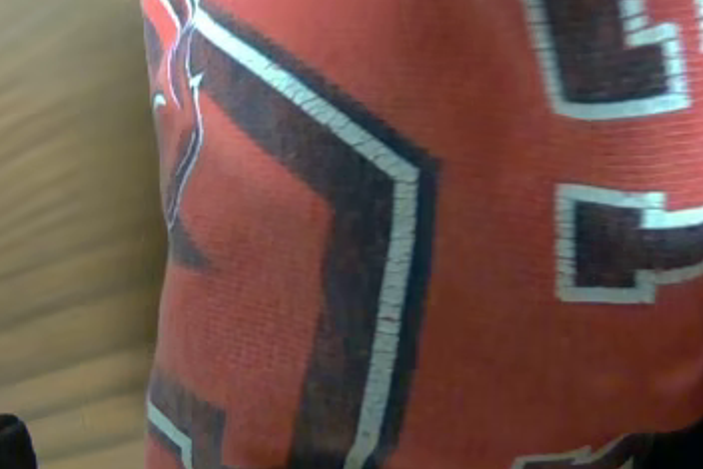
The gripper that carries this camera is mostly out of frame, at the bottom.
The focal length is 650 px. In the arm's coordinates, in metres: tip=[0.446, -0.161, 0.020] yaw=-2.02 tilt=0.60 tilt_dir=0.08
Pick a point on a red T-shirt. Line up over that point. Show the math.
Red T-shirt: pixel (564, 88)
Spot straight below the gripper: (333, 447)
Error right in the picture ≈ 0.032 m
Error up in the picture ≈ 0.044 m
Picture right, in the arm's axes = (cos(yaw), sin(yaw)) = (cos(-2.02), sin(-2.02)) = (-0.434, -0.901)
Picture up, in the arm's axes = (-sin(yaw), cos(yaw)) = (0.901, -0.434)
Move = error right * picture right + error up * picture up = 0.032 * (-0.434, -0.901) + 0.044 * (0.901, -0.434) = (0.026, -0.048) m
New position = tip + move = (0.446, -0.161) + (0.026, -0.048) = (0.472, -0.209) m
Length of the move = sqrt(0.026^2 + (-0.048)^2) = 0.055 m
Lined up to begin with (within 0.02 m)? 0.055 >= 0.02, so no
